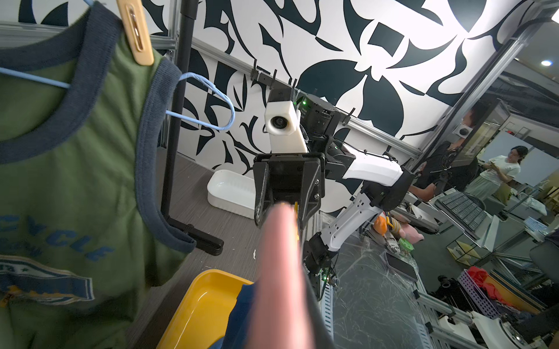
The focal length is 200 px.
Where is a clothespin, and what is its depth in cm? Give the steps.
Pixel: (129, 13)
Opposite edges: (126, 34), (147, 28)
Size in pixels = sqrt((147 - 126)^2 + (34 - 28)^2) = 22 px
Real size ≈ 1.6 cm
Depth = focal length * real size / size in pixels = 200 * 1.6 / 22 = 14.5 cm
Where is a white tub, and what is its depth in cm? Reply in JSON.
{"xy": [231, 192], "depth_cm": 84.6}
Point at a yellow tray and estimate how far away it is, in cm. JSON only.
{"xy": [196, 326], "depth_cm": 45.8}
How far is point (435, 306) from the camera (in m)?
0.783
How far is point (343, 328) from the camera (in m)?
0.589
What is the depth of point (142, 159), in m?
0.200
